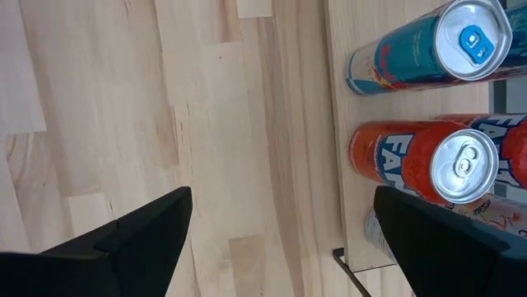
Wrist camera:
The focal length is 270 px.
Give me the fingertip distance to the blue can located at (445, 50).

14.5 cm

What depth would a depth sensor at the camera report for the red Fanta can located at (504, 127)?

22.2 cm

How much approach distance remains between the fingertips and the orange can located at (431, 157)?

7.8 cm

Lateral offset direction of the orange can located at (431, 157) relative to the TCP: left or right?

right

